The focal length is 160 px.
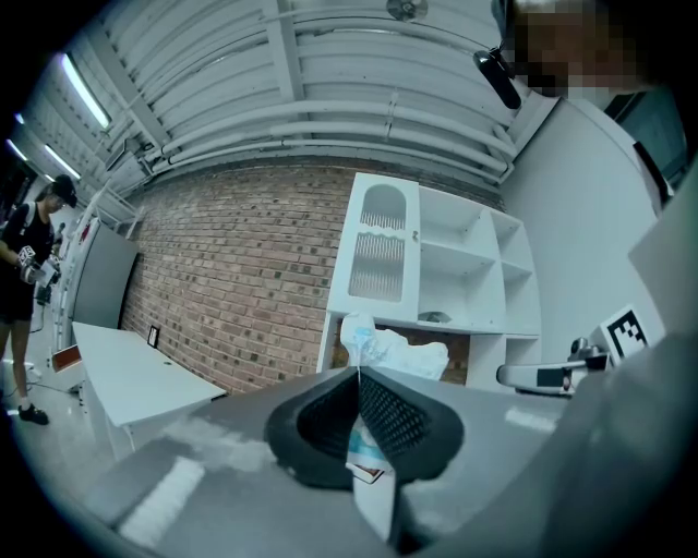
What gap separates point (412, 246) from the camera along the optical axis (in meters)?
0.580

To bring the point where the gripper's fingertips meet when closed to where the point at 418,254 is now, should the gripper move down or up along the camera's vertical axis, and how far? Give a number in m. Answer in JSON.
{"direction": "up", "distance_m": 0.152}

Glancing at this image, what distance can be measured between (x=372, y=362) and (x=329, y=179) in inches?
50.42

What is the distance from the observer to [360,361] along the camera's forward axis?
11.1cm

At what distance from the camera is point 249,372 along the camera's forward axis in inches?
28.27

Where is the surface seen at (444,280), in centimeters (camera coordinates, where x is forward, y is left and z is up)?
(80.3, -47.6, 0.5)

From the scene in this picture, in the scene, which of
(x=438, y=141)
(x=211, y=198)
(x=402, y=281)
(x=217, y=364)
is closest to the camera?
(x=402, y=281)

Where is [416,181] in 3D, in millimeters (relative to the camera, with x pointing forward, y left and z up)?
(1101, -474, 768)

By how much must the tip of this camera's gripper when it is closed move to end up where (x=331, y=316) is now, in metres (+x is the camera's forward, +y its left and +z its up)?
(0.420, 0.083, -0.062)

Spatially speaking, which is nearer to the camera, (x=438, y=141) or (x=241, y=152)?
(x=438, y=141)

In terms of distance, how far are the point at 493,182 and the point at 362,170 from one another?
1.231m

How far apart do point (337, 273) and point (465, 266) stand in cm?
62.1

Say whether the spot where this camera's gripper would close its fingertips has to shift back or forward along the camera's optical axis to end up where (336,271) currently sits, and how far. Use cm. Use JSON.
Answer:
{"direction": "forward", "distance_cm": 43.9}

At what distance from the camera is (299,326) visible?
31.48 inches

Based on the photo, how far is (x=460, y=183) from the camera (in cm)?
112.8

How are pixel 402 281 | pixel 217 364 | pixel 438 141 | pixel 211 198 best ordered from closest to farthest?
pixel 402 281 < pixel 217 364 < pixel 438 141 < pixel 211 198

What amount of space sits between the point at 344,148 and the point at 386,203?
0.971 m

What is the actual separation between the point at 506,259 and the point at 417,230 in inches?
27.63

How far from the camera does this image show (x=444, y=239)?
0.866 metres

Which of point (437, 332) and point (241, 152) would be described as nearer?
point (437, 332)

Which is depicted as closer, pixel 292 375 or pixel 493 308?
pixel 493 308

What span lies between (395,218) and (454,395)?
668 millimetres

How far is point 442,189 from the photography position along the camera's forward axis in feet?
3.582

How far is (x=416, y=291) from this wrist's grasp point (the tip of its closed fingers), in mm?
469

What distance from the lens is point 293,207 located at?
100.4 centimetres

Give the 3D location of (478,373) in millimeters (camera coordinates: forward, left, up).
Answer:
(592, -570, -422)

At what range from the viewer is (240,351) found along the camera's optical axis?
74.7 centimetres
